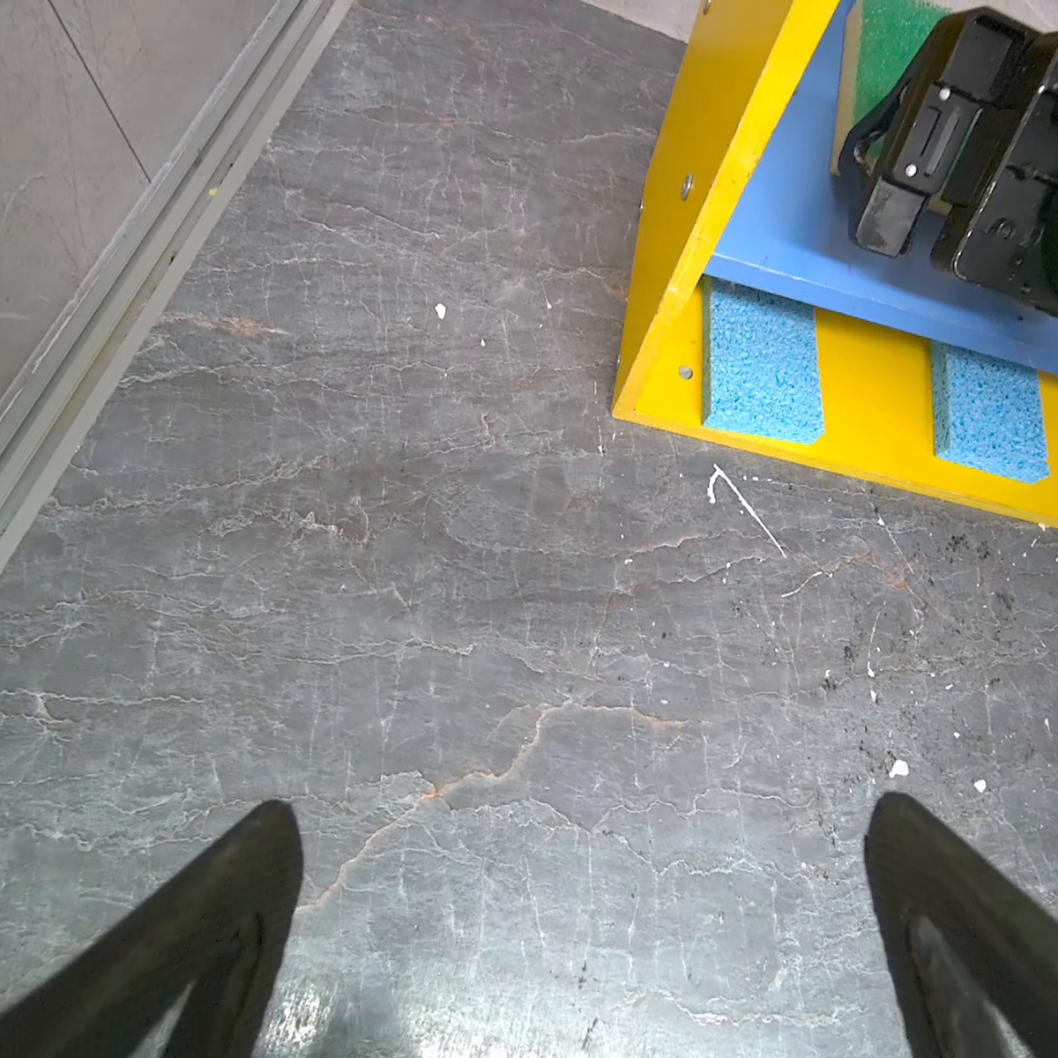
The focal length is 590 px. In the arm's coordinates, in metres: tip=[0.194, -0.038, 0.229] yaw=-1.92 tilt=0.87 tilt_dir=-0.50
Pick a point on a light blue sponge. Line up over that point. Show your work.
Light blue sponge: pixel (761, 328)
Where the gripper would land: (503, 788)
Error right in the image: about 0.155 m
Error up in the image: about 0.259 m
Image right, in the arm's axes = (cos(yaw), sin(yaw)) = (cos(-1.92), sin(-1.92)) = (-0.342, -0.940)
Image up, in the arm's axes = (-sin(yaw), cos(yaw)) = (0.940, -0.342)
Move = error right * image right + error up * image up = 0.155 * (-0.342, -0.940) + 0.259 * (0.940, -0.342) = (0.190, -0.234) m
New position = tip + move = (0.194, -0.038) + (0.190, -0.234) = (0.384, -0.272) m
Distance to move = sqrt(0.190^2 + (-0.234)^2) = 0.301 m
Lined up before moving (within 0.02 m)? 0.301 >= 0.02, so no
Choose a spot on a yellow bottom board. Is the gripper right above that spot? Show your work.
Yellow bottom board: pixel (890, 431)
Where the gripper would land: (503, 788)
Error right in the image: about 0.252 m
Error up in the image: about 0.206 m
Image right, in the arm's axes = (cos(yaw), sin(yaw)) = (cos(-1.92), sin(-1.92)) = (-0.342, -0.940)
Image up, in the arm's axes = (-sin(yaw), cos(yaw)) = (0.940, -0.342)
Move = error right * image right + error up * image up = 0.252 * (-0.342, -0.940) + 0.206 * (0.940, -0.342) = (0.107, -0.307) m
New position = tip + move = (0.194, -0.038) + (0.107, -0.307) = (0.301, -0.345) m
Distance to move = sqrt(0.107^2 + (-0.307)^2) = 0.325 m
Lined up (within 0.02 m)? 0.325 >= 0.02, so no
